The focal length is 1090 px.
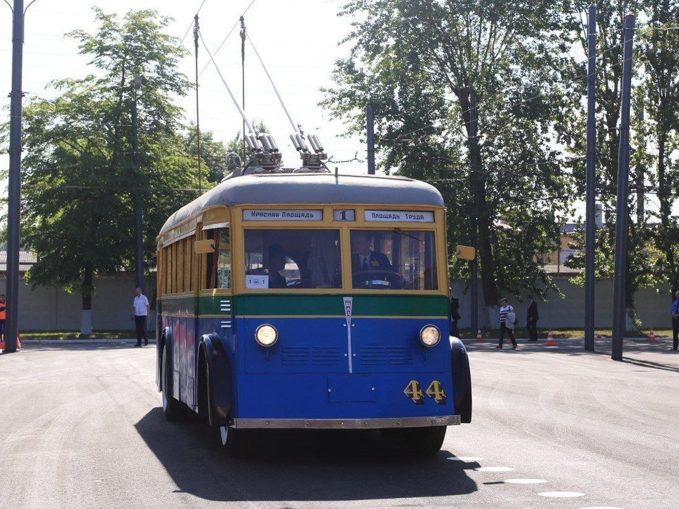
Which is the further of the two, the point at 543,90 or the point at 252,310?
the point at 543,90

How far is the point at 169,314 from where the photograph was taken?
46.2 ft

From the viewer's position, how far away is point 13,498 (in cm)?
823

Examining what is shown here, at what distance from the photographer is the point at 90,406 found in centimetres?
1547

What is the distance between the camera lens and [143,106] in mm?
47682

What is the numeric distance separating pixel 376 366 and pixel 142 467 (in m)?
2.28

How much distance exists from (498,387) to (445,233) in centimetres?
878

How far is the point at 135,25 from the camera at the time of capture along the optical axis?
4762 centimetres

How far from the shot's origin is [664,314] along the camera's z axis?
51.3 metres

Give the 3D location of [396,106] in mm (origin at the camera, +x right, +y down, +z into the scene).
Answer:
(2464, -6372, 47112)

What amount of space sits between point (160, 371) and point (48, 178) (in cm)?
3336

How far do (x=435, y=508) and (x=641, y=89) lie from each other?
130 feet

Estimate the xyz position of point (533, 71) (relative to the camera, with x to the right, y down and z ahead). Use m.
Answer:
(8.25, -7.80, 46.48)

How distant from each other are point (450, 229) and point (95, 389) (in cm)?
2787

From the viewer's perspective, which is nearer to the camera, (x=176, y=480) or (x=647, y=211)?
(x=176, y=480)

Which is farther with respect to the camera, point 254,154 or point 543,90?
point 543,90

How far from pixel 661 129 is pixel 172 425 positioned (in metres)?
34.0

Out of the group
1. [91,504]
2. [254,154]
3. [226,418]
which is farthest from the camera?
[254,154]

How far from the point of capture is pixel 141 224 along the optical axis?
46.2m

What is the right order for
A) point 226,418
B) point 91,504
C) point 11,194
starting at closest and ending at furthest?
point 91,504
point 226,418
point 11,194

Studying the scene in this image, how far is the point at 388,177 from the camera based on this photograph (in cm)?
1067

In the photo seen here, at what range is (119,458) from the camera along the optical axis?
1036 cm

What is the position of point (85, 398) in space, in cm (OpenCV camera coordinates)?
(-385, 219, 1659)
